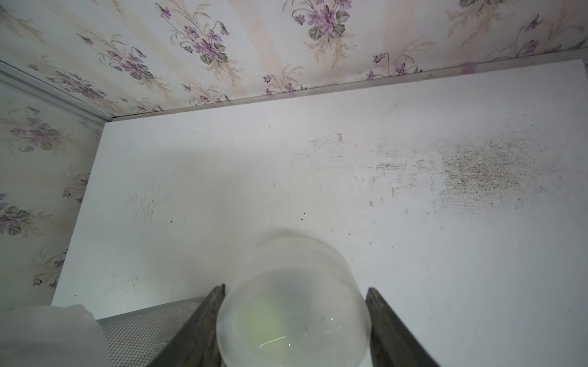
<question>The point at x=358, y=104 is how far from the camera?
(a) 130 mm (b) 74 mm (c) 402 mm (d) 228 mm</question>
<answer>c</answer>
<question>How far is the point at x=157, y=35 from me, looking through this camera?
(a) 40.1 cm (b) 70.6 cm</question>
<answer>a</answer>
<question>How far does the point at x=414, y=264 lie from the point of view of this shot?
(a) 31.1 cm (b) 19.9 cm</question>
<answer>a</answer>
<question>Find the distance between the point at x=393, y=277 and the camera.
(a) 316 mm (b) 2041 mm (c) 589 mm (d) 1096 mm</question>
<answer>a</answer>
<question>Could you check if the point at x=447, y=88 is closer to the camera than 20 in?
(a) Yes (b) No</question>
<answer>a</answer>
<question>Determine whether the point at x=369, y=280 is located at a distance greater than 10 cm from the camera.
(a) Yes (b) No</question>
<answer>a</answer>
